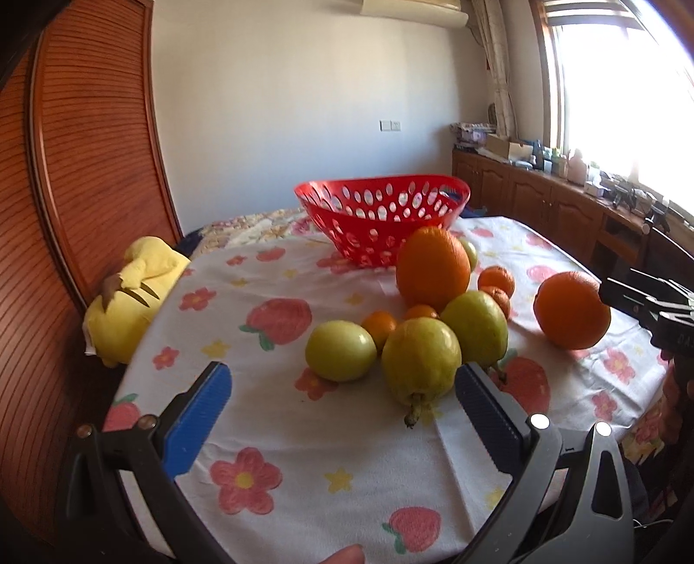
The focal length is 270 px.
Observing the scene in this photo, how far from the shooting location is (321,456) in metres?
0.16

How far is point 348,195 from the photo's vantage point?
453mm

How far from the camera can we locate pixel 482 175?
1724 mm

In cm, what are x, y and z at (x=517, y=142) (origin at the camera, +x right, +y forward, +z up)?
(126.3, 142.0, 106.2)

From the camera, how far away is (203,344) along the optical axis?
257 millimetres

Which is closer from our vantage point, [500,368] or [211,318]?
[500,368]

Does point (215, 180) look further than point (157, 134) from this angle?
Yes

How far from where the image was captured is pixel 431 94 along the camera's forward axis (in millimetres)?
1709

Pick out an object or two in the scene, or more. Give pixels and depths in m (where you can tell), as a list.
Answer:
- red perforated basket (382,217)
- yellow plush toy (130,295): 0.441 m
- wooden wardrobe (78,174)

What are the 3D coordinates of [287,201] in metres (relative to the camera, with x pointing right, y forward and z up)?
(-0.475, 2.108, 0.719)

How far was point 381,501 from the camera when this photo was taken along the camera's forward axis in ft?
0.42

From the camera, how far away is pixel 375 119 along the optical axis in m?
1.81

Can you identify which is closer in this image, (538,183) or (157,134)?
(157,134)

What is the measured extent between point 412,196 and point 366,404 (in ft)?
1.20

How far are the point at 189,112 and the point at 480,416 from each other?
236.3 centimetres

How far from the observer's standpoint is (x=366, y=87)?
5.392ft

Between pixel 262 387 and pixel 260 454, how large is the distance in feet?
0.21

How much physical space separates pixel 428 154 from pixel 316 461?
94.44 inches
